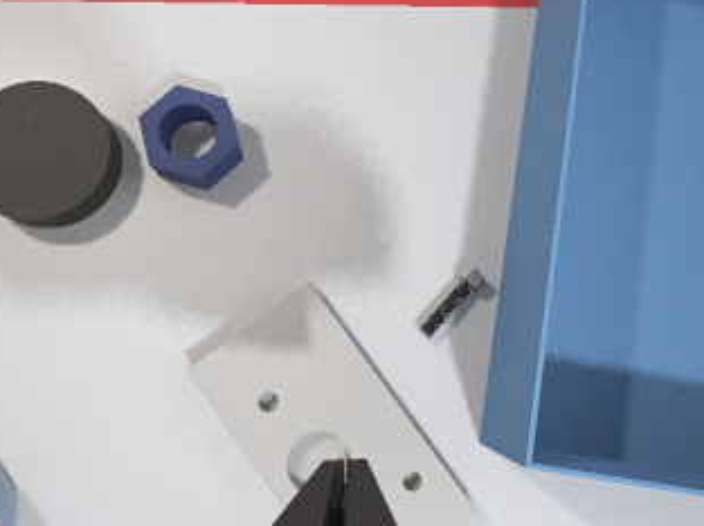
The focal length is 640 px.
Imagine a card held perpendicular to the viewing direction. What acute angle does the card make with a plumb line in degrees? 81
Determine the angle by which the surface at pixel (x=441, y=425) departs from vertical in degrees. 90
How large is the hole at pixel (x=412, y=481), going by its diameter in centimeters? 0.7
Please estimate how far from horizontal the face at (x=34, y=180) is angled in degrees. 0
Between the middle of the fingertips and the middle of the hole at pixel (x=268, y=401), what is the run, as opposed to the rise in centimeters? 3.1
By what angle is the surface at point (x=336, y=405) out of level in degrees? 0
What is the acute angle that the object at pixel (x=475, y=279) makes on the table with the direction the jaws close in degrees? 47
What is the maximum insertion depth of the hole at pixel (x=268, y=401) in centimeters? 0.6
